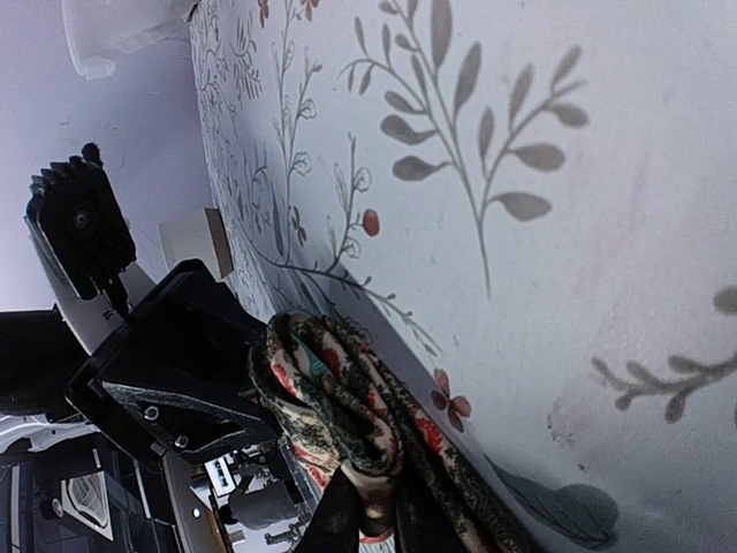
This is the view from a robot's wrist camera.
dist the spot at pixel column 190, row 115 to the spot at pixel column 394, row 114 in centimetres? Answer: 55.6 centimetres.
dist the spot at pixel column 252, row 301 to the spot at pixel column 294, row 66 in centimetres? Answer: 28.7 centimetres.
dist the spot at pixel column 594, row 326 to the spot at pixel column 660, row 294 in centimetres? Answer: 0.9 centimetres.
